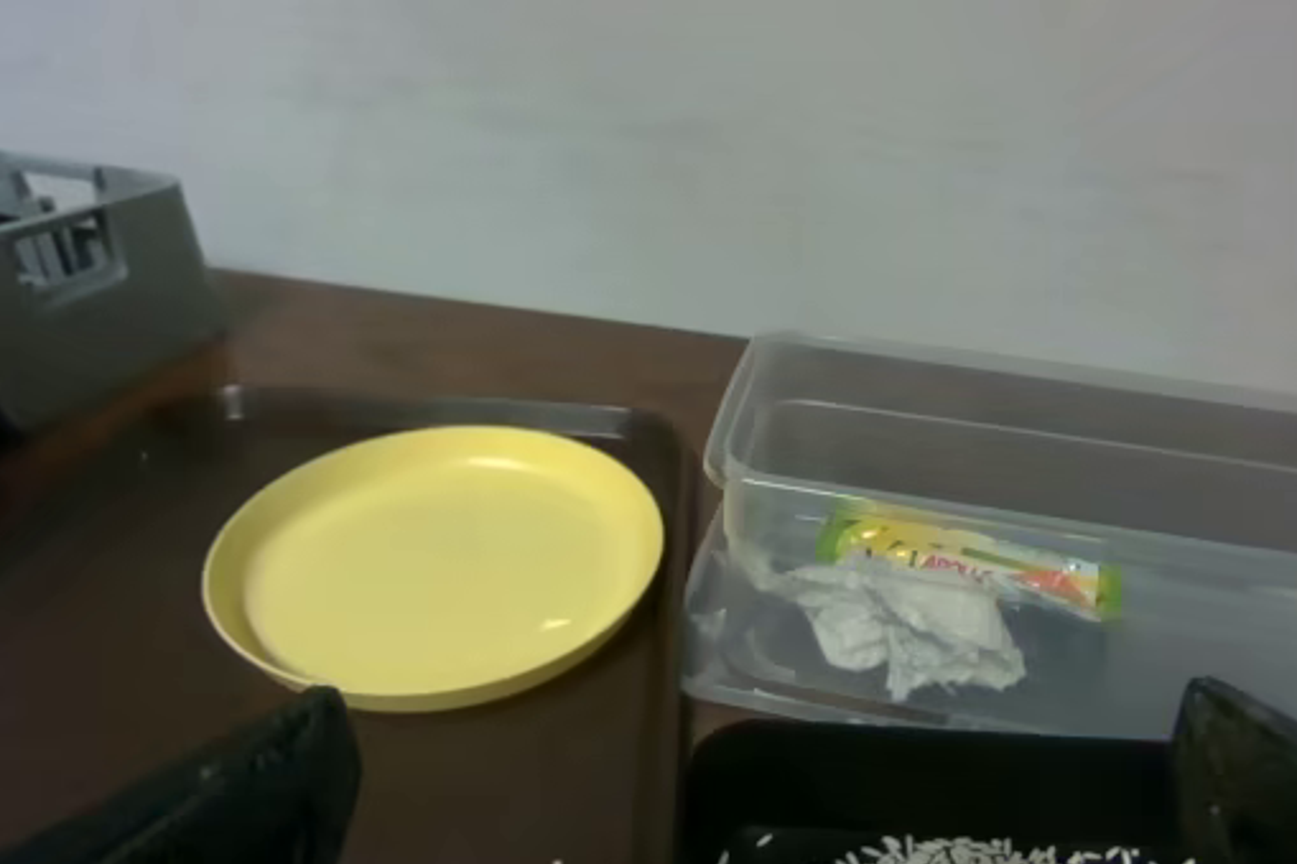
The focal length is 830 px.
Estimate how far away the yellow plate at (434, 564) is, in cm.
34.8
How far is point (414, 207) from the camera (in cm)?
61.0
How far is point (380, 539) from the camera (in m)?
0.38
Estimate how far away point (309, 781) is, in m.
0.09
